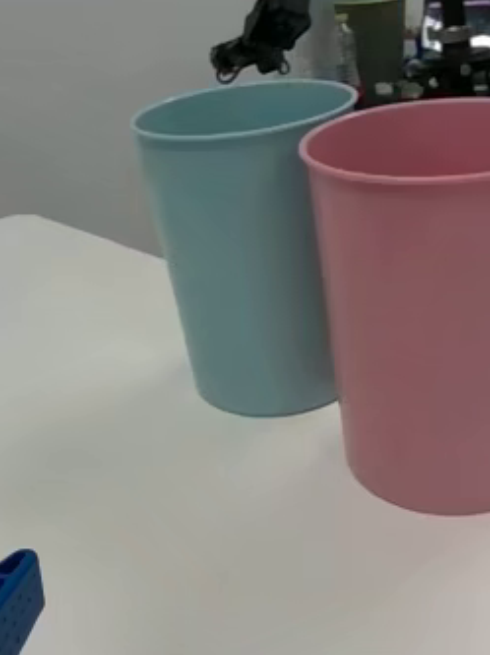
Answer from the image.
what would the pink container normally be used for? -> holding trash
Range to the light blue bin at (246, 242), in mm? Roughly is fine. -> ~529 millimetres
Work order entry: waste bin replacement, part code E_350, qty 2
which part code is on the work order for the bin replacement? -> The part code is E_350.
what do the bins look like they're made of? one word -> Plastic
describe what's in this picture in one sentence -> Two open-topped bins, one light blue and one pink, stand side by side on a white surface, with part of a blue object at the lower left and dark equipment in the background.
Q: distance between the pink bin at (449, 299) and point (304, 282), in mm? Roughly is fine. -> ~163 millimetres
